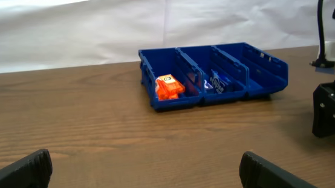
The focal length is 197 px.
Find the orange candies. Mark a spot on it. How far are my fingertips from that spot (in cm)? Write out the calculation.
Where the fingertips would meet: at (141, 163), depth ≈ 9.6 cm
Orange candies: at (169, 86), depth ≈ 41.0 cm
Ahead = object depth − fingertip depth = 41.0 − 9.6 = 31.4 cm
Right of the fingertips ≈ 5.9 cm
Down from the fingertips ≈ -4.5 cm
Distance = √(ahead² + right² + down²) = √(31.4² + 5.9² + (-4.5)²) = 32.3 cm
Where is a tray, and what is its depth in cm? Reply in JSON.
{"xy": [212, 73], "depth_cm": 48.3}
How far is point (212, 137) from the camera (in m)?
0.34
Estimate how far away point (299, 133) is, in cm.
35.0
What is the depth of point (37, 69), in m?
0.58
